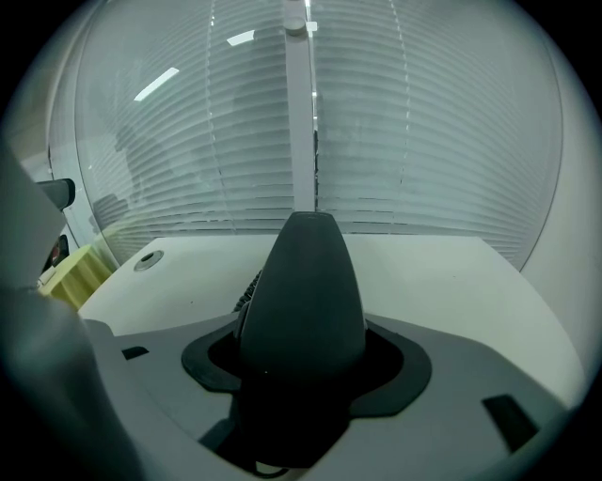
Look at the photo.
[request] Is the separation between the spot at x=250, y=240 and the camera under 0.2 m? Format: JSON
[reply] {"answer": false}
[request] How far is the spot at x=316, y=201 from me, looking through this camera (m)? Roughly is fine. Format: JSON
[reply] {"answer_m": 0.24}
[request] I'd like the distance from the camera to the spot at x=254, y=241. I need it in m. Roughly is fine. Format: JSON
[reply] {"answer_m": 0.24}
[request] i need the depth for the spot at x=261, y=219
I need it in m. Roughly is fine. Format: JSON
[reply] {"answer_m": 0.28}
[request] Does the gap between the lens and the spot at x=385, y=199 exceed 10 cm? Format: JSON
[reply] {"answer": true}
